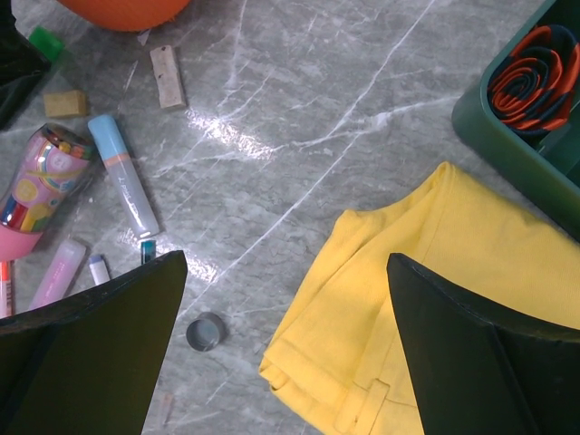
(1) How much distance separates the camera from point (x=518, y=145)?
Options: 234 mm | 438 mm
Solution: 234 mm
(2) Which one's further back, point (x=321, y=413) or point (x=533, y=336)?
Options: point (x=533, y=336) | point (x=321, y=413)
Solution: point (x=321, y=413)
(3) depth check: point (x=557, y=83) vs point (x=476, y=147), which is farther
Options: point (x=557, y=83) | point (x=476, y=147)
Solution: point (x=476, y=147)
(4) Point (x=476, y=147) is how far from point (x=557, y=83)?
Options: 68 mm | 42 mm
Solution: 68 mm
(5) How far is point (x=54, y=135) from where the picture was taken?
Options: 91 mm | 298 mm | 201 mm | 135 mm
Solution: 298 mm
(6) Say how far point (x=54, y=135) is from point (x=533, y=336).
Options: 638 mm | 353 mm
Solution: 353 mm
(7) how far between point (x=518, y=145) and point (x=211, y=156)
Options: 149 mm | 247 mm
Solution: 247 mm
